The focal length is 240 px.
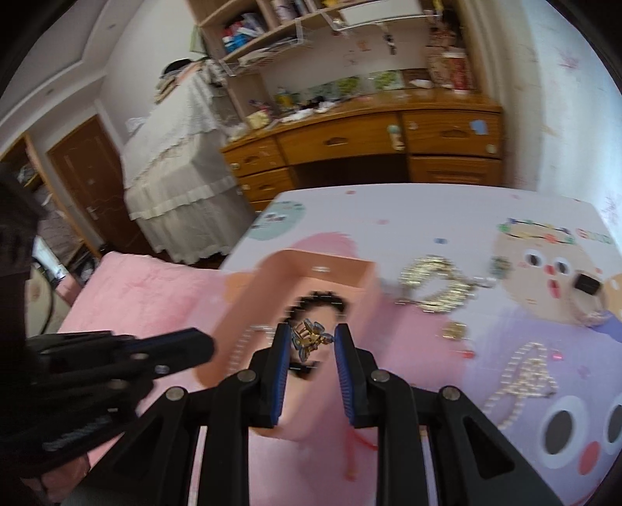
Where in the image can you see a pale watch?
(587, 296)

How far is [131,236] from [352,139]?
3.20 meters

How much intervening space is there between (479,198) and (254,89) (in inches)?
52.46

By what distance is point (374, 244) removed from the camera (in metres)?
0.30

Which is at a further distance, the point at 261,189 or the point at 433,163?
the point at 261,189

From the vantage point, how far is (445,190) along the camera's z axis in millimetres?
324

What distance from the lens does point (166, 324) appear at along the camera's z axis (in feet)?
1.75

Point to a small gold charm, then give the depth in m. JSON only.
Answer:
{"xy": [453, 331], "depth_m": 0.183}

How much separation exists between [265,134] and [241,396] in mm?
983

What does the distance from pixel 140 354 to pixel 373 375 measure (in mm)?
110

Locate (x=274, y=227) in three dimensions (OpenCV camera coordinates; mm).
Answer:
(-65, -70, 410)

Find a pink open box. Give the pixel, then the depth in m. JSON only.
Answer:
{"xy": [249, 296], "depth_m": 0.258}

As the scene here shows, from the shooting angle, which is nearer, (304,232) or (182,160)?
(304,232)

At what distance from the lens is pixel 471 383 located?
14.6 centimetres

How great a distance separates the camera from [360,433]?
0.508ft

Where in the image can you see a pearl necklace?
(525, 374)

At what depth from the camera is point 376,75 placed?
2.872 ft

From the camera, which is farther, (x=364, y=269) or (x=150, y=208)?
(x=150, y=208)

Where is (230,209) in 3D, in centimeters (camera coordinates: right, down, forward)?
(-44.8, -32.0, 122.6)

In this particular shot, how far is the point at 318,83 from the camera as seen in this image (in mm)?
1021

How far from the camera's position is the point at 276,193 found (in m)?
1.08

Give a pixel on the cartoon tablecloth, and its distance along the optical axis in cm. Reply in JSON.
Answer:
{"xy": [428, 217], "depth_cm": 29.5}
